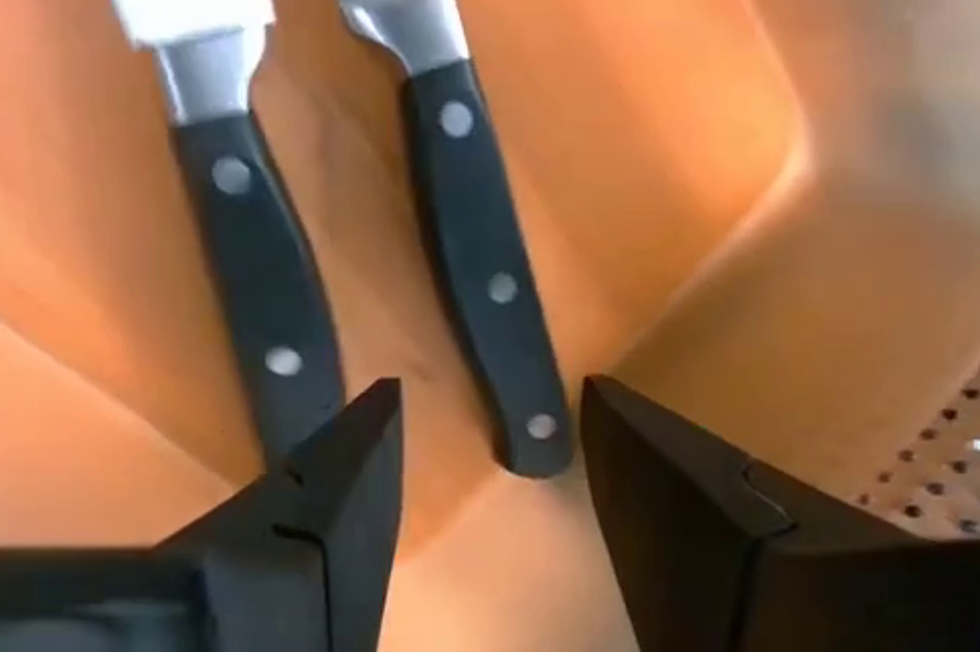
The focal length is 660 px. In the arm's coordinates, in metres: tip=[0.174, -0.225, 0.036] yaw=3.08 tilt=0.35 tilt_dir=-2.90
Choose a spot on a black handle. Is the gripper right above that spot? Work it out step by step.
Black handle: at (470, 225)
Where the gripper would land: (419, 320)
Gap right in the picture ~ 0.007 m
Gap up in the picture ~ 0.024 m
Picture right, in the arm's axes = (cos(yaw), sin(yaw)) = (cos(3.08), sin(3.08)) = (-0.998, 0.062)
Picture up, in the arm's axes = (-sin(yaw), cos(yaw)) = (-0.062, -0.998)
Move = gap right * picture right + gap up * picture up = 0.007 * (-0.998, 0.062) + 0.024 * (-0.062, -0.998) = (-0.008, -0.024) m
New position = tip + move = (0.174, -0.225) + (-0.008, -0.024) = (0.166, -0.249) m
Distance to move = sqrt((-0.008)**2 + (-0.024)**2) = 0.025 m
Lined up (within 0.02 m)? 0.025 >= 0.02, so no
